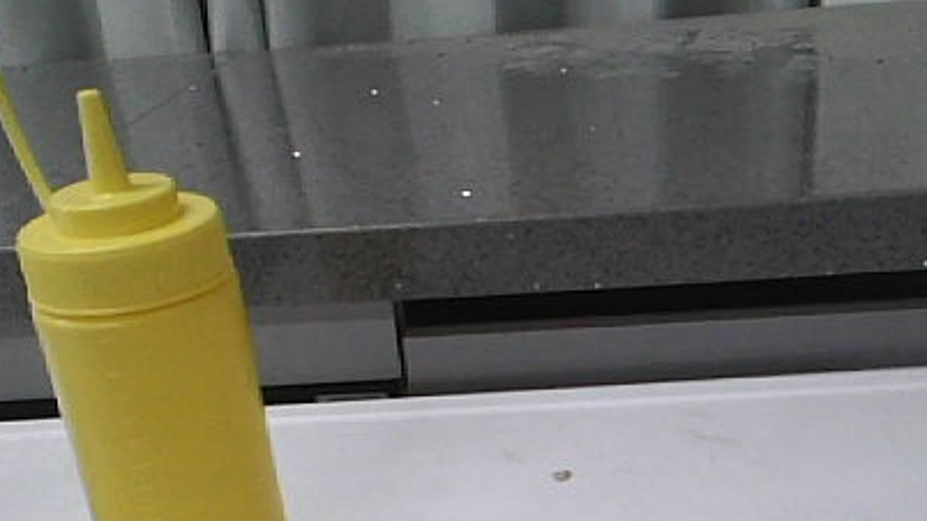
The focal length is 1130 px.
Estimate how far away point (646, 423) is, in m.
0.56
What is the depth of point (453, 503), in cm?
50.2
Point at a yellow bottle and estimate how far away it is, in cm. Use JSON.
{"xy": [125, 259], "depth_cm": 32.7}
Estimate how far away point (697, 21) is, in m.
1.06
